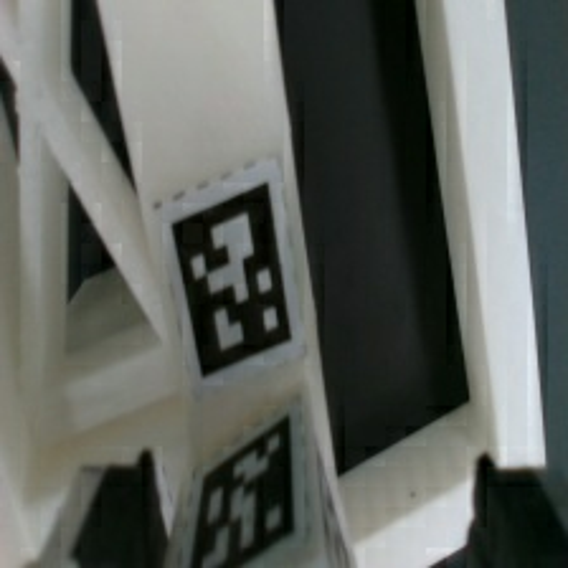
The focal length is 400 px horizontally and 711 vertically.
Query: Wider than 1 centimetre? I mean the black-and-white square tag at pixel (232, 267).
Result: Yes
